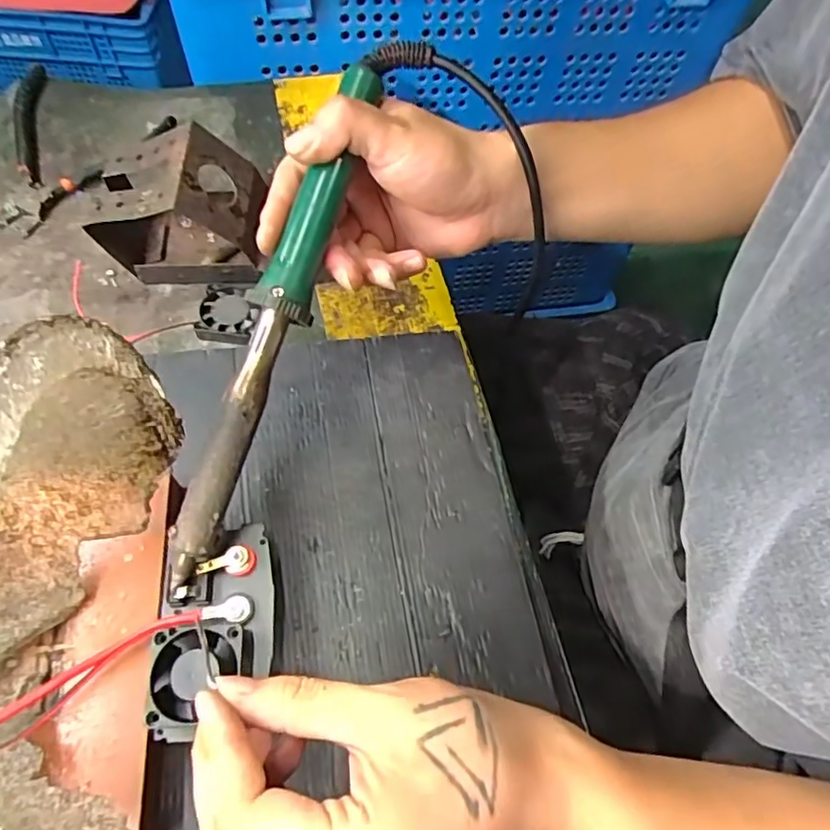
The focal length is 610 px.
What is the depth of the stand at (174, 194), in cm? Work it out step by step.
Endpoints: (82, 225), (258, 225)
Actual size ≈ 11.4 cm
Apparent size = 258 - 82 = 176 px
Distance = focal length · actual size / apparent size = 610 · 11.4 / 176 = 39.5 cm
